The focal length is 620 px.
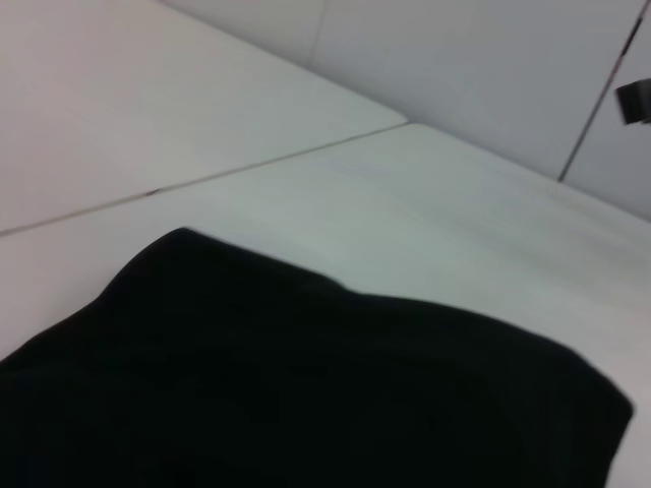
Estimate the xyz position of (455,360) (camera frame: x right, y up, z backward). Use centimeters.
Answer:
(7.2, -6.0, -33.0)

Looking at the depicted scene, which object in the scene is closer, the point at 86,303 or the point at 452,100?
the point at 86,303

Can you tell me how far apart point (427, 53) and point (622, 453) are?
1.893 ft

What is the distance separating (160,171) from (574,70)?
0.495m

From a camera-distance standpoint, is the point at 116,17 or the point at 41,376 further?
the point at 116,17

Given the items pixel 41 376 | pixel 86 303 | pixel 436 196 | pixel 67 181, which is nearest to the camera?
pixel 41 376

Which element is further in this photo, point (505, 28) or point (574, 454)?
point (505, 28)

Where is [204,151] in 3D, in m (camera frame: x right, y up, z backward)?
(-0.095, 0.080, -0.522)

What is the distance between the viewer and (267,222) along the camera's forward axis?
17.53 inches

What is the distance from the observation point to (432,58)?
2.575 feet

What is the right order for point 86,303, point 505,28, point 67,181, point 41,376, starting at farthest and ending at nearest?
point 505,28
point 67,181
point 86,303
point 41,376

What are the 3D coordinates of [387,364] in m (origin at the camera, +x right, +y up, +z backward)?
(0.035, -0.059, -0.314)

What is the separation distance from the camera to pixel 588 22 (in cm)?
68.7

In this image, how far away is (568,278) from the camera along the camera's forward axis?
51.4 centimetres

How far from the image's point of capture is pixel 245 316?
0.322 meters

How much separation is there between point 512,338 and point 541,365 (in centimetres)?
2.3

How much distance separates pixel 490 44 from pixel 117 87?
433 millimetres

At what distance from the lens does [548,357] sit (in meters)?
0.357

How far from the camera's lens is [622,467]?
12.69 inches

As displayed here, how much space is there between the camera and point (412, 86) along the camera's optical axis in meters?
0.809

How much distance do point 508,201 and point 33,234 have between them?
0.453m

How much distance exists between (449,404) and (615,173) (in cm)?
52.6

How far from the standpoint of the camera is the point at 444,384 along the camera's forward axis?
0.311 metres
